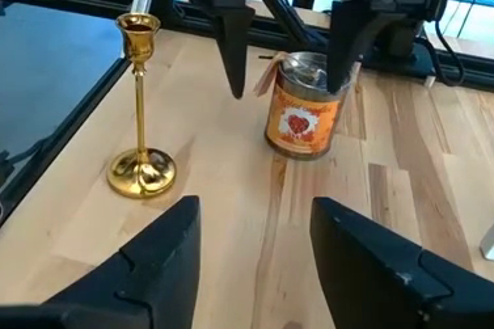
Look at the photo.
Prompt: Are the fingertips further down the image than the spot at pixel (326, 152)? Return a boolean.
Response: True.

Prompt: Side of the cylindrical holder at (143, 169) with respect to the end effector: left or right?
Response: Left.

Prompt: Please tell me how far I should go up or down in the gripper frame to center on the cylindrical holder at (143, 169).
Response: 0.115 m down.

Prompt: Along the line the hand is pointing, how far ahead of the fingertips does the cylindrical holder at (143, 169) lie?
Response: ~0.275 m.

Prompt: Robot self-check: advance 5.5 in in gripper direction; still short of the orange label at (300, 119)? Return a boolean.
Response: True

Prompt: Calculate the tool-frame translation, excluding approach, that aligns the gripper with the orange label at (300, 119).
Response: 0.067 m right and 0.077 m down.

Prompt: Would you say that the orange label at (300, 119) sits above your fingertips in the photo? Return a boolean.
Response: True.

